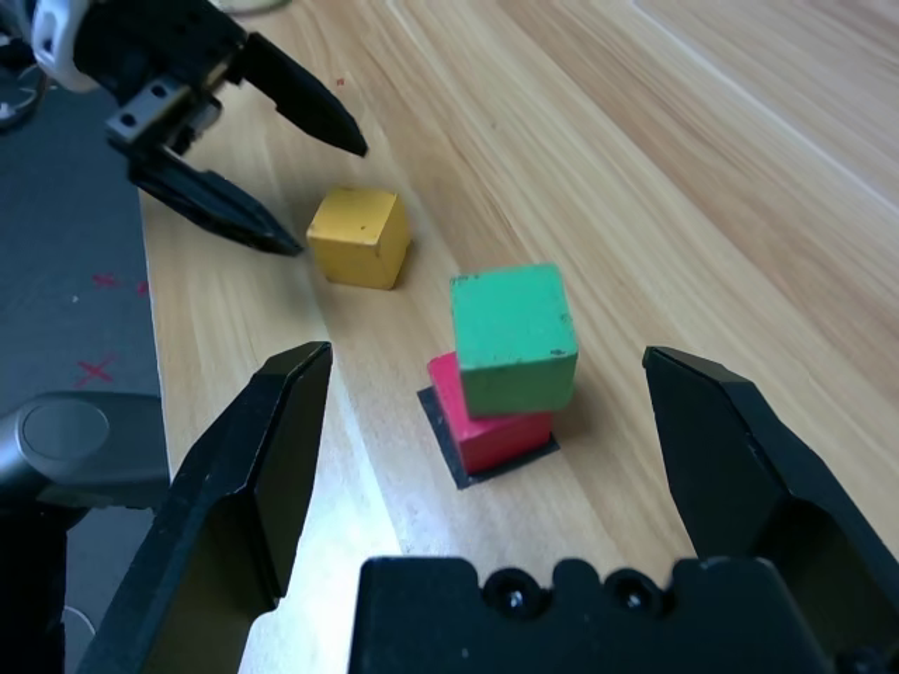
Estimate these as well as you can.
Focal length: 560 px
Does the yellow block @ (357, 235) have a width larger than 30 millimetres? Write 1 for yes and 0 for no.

1

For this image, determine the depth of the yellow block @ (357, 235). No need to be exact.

roughly 279 millimetres

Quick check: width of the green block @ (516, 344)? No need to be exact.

roughly 40 millimetres

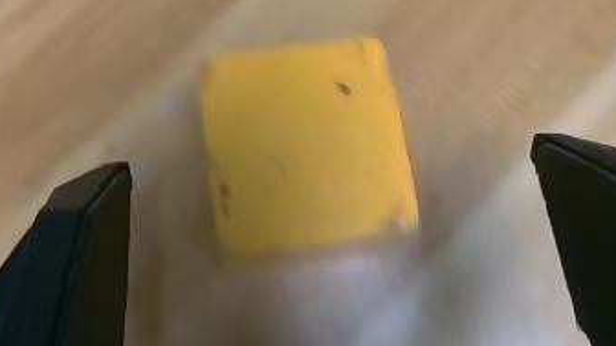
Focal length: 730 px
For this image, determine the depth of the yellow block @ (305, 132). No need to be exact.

roughly 137 millimetres

